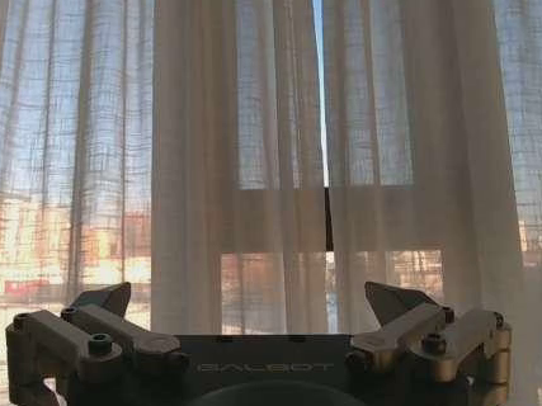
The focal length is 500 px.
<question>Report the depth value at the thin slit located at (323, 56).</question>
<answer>about 797 mm</answer>
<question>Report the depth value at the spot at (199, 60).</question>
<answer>about 785 mm</answer>
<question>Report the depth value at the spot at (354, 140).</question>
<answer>about 773 mm</answer>
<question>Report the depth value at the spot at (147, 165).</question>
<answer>about 765 mm</answer>
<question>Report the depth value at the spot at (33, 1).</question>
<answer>about 807 mm</answer>
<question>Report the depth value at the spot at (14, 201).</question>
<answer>about 764 mm</answer>
